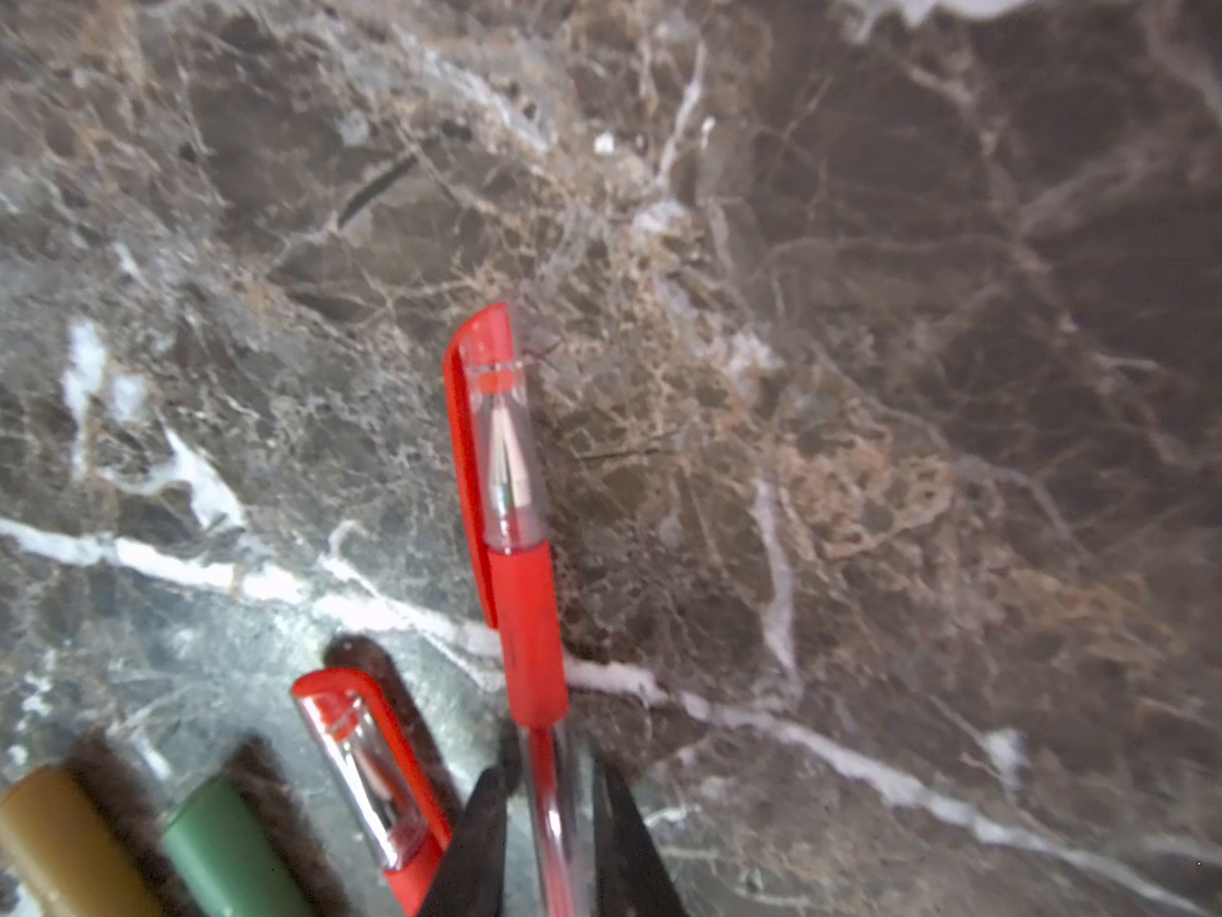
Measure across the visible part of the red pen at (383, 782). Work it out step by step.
Physical size ≈ 1.3 cm
Edge pixels: (350, 800), (417, 765)
Size in pixels = sqrt((417 - 350)^2 + (800 - 765)^2) = 76 px
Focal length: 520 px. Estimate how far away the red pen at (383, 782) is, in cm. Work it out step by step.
Distance = focal length * physical size / size in pixels = 520 * 1.3 / 76 = 8.9 cm
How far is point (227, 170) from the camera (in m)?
0.088
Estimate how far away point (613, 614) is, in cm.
9.5
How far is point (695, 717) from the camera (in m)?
0.097
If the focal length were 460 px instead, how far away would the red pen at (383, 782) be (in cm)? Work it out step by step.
Distance = focal length * physical size / size in pixels = 460 * 1.3 / 76 = 7.9 cm
